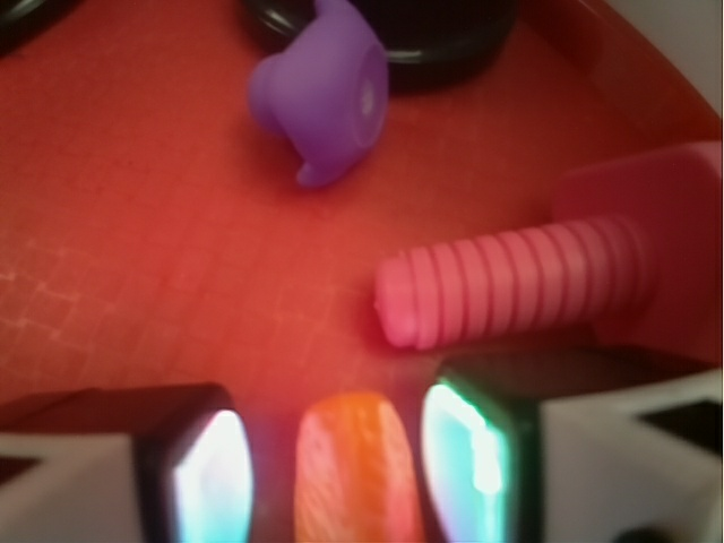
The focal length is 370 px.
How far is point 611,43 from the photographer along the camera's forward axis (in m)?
0.10

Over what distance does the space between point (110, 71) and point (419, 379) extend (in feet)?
0.35

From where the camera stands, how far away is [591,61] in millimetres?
109

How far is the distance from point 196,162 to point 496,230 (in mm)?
70

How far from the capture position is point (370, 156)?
0.09m

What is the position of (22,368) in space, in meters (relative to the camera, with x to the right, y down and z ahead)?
(-0.059, 0.017, 0.063)

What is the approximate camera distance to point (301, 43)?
6.0 centimetres

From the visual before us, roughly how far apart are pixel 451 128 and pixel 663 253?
0.06 m

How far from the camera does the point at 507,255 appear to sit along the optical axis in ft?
0.20

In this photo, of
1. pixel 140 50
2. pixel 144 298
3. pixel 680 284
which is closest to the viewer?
pixel 680 284

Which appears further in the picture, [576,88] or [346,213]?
[576,88]

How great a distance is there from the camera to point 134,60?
0.304 ft

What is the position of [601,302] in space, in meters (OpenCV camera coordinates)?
(0.041, 0.004, 0.058)

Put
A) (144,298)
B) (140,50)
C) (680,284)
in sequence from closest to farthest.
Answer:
(680,284), (144,298), (140,50)

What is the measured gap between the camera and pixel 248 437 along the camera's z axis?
6.3 centimetres

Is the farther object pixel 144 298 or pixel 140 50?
pixel 140 50

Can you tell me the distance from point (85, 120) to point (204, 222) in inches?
1.64

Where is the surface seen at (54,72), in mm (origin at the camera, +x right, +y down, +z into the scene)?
(-75, -53, 89)

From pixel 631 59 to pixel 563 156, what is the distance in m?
0.04

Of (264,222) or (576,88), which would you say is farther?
(576,88)

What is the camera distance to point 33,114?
0.273 ft

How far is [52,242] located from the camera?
0.236ft
